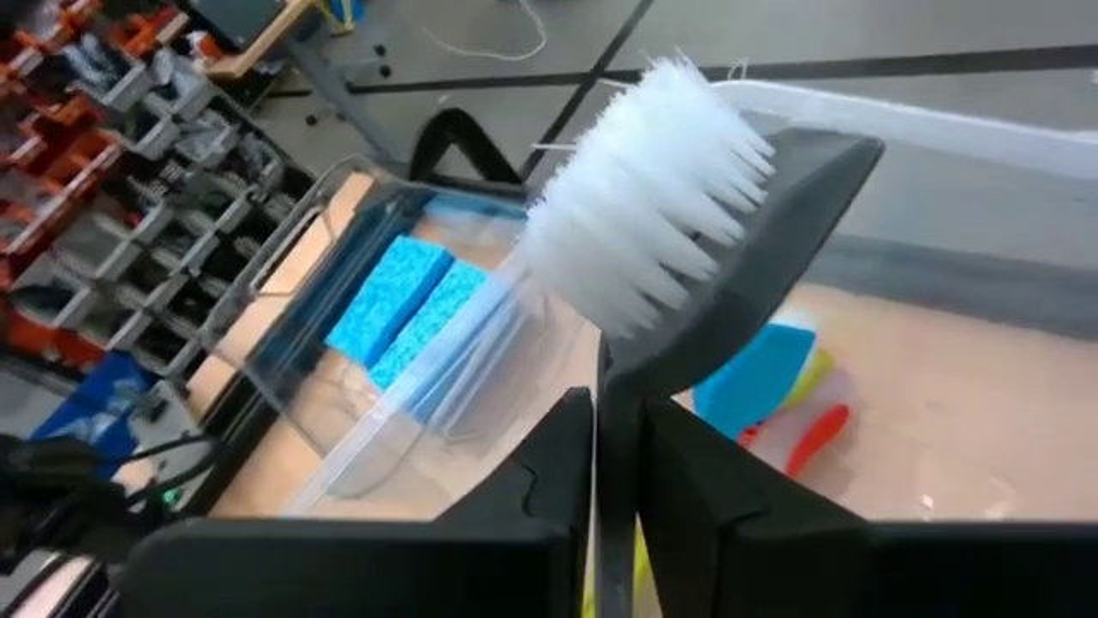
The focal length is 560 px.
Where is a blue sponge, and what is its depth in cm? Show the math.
Location: (405, 275)
Edge pixels: (347, 356), (429, 244)
Size in the image = √((429 − 347)² + (356 − 244)²) = 139 px
True size ≈ 10.0 cm
Distance = focal length × true size / size in the image = 560 × 10.0 / 139 = 40.3 cm
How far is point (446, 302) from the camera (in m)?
0.37
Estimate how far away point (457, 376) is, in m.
0.33
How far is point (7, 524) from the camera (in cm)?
36.2
